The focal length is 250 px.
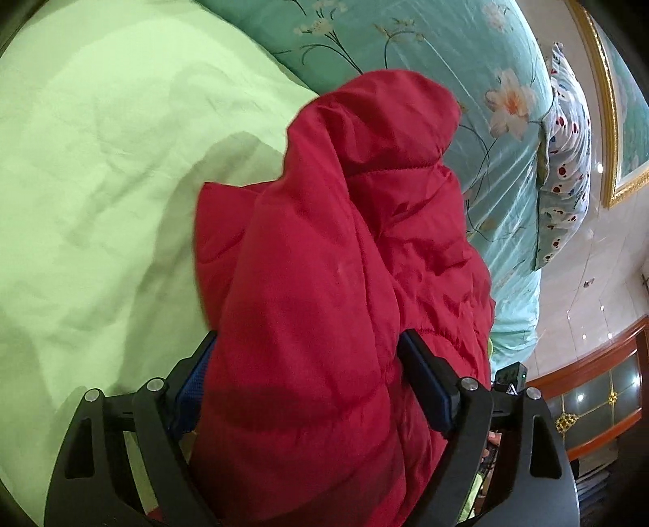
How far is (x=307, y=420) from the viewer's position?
6.5 cm

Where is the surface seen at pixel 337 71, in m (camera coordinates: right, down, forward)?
(0.026, -0.214, 0.215)

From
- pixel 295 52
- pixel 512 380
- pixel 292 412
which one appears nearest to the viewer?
pixel 292 412

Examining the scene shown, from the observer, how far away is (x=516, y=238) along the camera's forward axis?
44.5 cm

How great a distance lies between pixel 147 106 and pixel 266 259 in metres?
0.128

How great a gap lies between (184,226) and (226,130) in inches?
2.97

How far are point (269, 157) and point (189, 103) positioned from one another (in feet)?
0.239

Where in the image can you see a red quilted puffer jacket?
[325,260]

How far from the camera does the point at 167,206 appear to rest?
114mm

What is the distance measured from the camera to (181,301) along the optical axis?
11.2 centimetres

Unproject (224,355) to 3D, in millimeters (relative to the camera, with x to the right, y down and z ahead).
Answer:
(-27, 28, 70)

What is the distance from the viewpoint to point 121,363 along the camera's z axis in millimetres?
78

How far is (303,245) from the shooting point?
3.01 inches

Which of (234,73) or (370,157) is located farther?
(234,73)

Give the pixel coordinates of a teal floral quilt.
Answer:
[406,45]

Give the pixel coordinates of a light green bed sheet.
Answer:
(102, 183)

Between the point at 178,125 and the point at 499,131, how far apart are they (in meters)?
0.375

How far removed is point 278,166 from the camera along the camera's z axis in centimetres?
17.7

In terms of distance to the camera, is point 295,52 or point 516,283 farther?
point 516,283

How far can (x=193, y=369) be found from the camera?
0.253 feet

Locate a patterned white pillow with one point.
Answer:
(568,162)
